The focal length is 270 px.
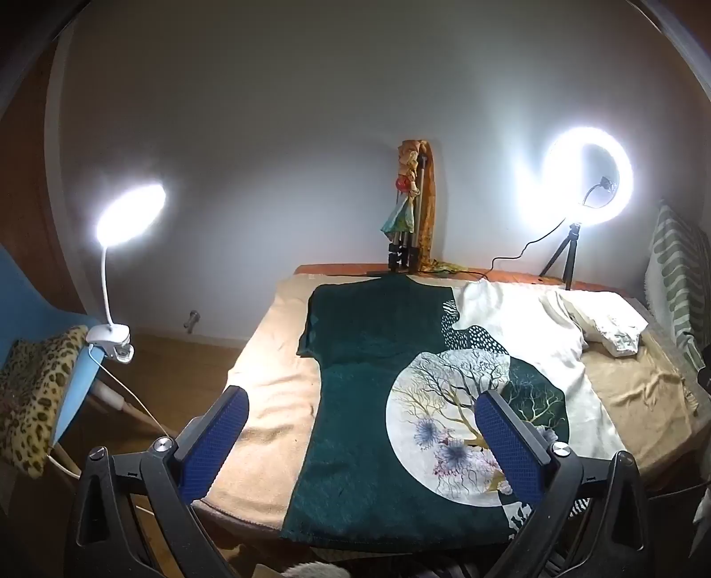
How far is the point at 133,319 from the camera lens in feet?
2.974

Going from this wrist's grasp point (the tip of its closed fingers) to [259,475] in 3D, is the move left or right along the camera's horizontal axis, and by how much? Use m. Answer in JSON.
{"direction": "left", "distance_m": 0.115}

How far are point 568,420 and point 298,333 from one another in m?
0.473

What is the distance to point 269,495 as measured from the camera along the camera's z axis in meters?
0.238

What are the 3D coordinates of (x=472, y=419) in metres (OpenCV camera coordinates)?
(0.154, 0.153, 0.316)

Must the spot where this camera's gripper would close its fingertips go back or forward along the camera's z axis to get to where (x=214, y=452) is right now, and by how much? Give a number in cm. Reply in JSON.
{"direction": "back", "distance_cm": 5.6}

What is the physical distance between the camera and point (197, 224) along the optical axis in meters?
0.674

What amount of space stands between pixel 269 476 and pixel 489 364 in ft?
1.179

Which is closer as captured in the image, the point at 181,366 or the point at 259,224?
the point at 259,224

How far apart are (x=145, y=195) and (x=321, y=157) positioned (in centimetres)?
59.3

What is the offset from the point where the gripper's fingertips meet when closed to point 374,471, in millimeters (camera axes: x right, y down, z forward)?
(20, 155, 136)

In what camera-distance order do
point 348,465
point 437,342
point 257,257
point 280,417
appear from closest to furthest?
point 348,465 < point 280,417 < point 437,342 < point 257,257

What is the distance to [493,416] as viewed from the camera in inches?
3.50

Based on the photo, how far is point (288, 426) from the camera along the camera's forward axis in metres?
0.319

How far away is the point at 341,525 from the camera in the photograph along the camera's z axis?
209mm

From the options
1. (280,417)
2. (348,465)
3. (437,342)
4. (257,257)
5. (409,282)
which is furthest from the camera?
(257,257)

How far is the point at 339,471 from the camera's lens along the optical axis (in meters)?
0.265

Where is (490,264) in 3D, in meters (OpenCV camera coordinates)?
(0.366, -0.110, 0.676)

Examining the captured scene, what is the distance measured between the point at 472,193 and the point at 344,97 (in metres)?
0.383

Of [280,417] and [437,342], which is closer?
[280,417]

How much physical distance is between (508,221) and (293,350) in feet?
1.978

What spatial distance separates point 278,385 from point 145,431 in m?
0.569

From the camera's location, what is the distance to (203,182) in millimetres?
604

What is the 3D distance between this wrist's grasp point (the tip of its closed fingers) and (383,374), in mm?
269

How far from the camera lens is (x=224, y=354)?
0.899m

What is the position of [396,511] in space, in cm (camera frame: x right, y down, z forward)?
(4.2, 21.9, 22.3)
